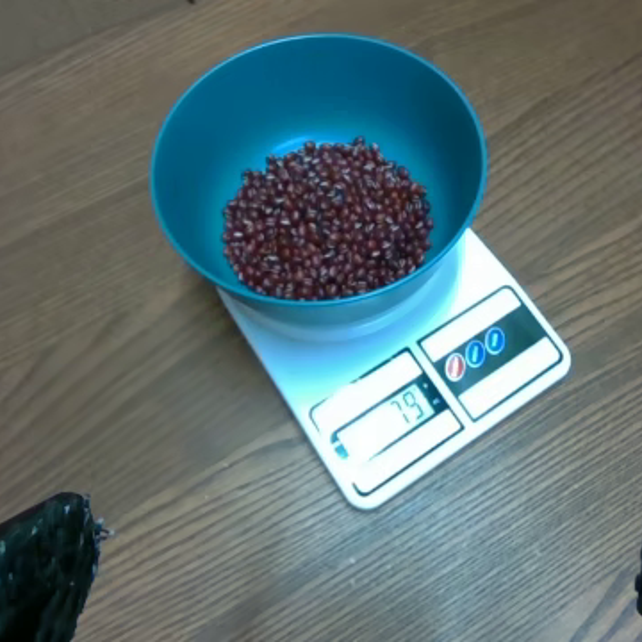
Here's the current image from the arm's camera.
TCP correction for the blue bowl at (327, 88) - left by 30 mm / up by 46 mm
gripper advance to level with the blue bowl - 301 mm
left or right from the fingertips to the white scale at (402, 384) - right
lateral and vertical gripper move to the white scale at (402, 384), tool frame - right by 14 mm / down by 103 mm
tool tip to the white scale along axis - 208 mm
